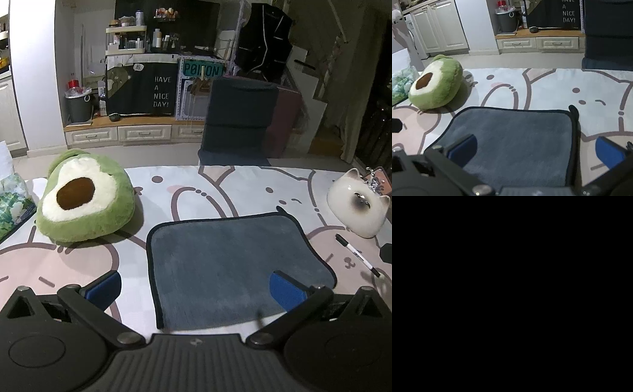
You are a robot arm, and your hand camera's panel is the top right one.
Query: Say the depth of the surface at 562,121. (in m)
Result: Approximately 0.366 meters.
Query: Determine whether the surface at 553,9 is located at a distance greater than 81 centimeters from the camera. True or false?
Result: true
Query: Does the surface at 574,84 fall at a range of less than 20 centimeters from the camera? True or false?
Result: false
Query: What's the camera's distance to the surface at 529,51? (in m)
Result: That's 2.151 meters.
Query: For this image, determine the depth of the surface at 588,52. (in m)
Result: 1.057 meters from the camera.
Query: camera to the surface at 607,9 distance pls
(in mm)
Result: That's 831 millimeters.
